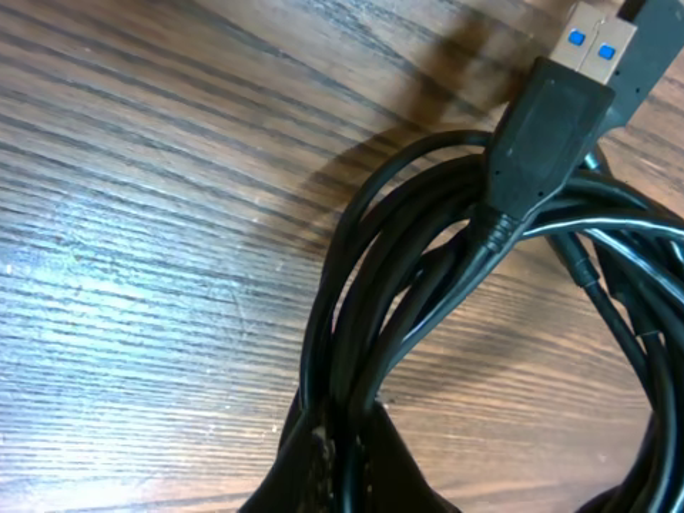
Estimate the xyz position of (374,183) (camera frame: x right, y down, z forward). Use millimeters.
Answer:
(8, -18, 117)

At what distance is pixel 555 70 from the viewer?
0.089 m

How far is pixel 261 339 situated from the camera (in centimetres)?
14.3

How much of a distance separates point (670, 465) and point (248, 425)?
0.125m

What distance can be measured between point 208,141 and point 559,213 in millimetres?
81

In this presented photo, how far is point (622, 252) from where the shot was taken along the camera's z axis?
10.3 cm

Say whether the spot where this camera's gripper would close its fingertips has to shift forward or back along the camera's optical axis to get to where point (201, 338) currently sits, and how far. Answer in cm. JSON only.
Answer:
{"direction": "forward", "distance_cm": 4.2}

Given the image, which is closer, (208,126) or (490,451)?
(208,126)

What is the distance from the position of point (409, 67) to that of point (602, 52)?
0.041 metres

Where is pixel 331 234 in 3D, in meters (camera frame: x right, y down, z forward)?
(-0.003, -0.006, 0.129)

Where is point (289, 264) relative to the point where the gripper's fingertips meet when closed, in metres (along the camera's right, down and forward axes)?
(-0.016, -0.032, 0.036)

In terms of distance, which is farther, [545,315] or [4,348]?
[545,315]

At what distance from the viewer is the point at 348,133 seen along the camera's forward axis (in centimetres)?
11.5

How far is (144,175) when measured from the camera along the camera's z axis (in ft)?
0.353

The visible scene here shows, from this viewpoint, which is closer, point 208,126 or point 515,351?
point 208,126

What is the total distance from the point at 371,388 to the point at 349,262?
32 millimetres

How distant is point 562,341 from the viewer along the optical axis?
185 millimetres

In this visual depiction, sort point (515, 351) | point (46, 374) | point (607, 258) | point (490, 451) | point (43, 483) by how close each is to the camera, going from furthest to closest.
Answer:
point (490, 451) > point (515, 351) > point (43, 483) > point (46, 374) > point (607, 258)

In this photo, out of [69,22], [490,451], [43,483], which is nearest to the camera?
[69,22]

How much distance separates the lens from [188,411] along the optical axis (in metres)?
0.152

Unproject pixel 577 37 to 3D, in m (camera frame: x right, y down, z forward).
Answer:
(0.048, -0.044, 0.092)

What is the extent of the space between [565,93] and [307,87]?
0.055 meters

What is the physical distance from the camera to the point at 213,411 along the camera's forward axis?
0.155 meters

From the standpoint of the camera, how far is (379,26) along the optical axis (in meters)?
0.103

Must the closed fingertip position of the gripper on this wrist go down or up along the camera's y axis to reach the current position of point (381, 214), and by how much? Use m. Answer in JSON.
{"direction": "up", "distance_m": 0.044}

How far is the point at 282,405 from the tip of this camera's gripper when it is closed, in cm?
7.3

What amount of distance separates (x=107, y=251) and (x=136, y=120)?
3.4cm
